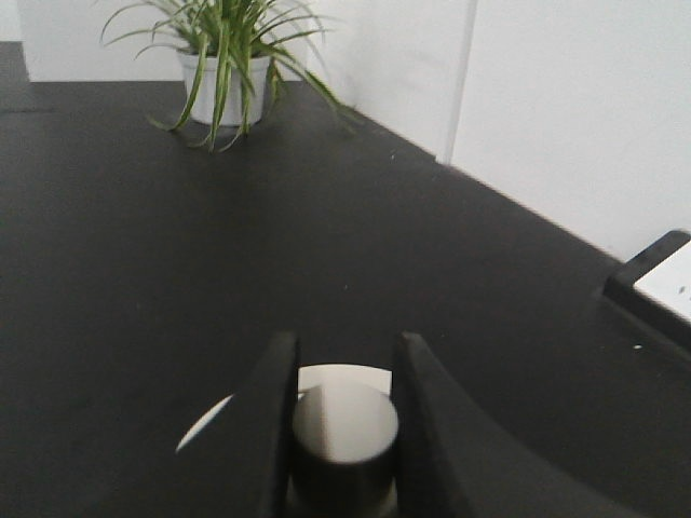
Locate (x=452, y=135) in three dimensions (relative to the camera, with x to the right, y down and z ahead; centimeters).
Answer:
(17.6, -18.4, 92.1)

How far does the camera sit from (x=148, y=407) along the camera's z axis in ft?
1.229

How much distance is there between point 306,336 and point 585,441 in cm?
22.9

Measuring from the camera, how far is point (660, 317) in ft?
1.649

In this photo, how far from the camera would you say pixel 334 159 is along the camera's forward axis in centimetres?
91.0

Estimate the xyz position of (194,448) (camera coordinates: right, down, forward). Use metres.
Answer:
(-0.023, 0.030, 0.078)

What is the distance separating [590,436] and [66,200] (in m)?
0.638

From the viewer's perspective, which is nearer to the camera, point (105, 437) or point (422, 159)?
point (105, 437)

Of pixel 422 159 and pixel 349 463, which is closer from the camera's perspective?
pixel 349 463

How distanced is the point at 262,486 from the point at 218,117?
34.34 inches

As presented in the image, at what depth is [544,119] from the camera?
72.7 centimetres

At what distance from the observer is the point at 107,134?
3.063ft

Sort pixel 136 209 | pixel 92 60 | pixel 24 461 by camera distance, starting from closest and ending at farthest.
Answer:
pixel 24 461
pixel 136 209
pixel 92 60

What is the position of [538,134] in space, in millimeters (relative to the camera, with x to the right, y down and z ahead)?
(259, -149, 741)

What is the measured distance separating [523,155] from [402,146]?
28.7 cm

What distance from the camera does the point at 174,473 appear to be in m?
0.073

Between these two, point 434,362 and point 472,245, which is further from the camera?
point 472,245

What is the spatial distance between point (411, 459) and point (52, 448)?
0.332 meters

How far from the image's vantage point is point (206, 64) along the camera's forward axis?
37.86 inches

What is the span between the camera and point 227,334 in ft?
1.497

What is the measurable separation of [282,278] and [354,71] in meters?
0.826

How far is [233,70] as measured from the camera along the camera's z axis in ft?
3.192

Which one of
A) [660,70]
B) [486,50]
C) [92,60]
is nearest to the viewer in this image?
[660,70]
